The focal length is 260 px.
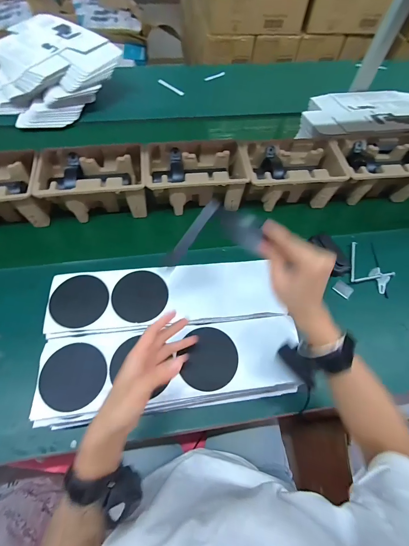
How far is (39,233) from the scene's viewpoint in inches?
25.30

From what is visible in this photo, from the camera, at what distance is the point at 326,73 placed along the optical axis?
137.3 cm

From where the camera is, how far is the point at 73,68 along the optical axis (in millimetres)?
811

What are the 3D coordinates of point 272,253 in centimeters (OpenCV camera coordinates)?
(8.4, -2.4, 32.4)

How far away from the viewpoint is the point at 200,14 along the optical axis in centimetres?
162.5

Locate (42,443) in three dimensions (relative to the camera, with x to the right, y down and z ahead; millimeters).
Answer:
(-251, 263, 410)

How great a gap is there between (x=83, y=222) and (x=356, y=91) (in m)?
0.948

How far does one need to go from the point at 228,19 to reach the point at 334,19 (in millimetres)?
578

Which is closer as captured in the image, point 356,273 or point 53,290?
point 53,290

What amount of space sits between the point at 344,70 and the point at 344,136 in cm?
112.4

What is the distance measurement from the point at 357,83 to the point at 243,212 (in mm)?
642

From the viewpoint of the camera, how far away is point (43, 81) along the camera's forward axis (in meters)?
0.783

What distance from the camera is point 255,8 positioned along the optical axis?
137.5cm

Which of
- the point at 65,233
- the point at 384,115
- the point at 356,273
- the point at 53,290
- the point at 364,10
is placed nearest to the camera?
the point at 53,290

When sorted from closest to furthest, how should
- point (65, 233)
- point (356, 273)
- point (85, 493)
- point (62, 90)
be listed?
point (85, 493) → point (356, 273) → point (65, 233) → point (62, 90)

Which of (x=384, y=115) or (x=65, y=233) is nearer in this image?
(x=65, y=233)

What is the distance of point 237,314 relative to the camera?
1.468 ft

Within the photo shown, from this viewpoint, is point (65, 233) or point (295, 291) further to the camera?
point (65, 233)

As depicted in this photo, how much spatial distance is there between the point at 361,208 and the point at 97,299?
702mm

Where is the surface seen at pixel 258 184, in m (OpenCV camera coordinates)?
(0.120, -0.196, 0.584)

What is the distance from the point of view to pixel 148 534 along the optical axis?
0.867ft

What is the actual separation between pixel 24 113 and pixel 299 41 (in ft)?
5.032

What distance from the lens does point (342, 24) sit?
1.448 m
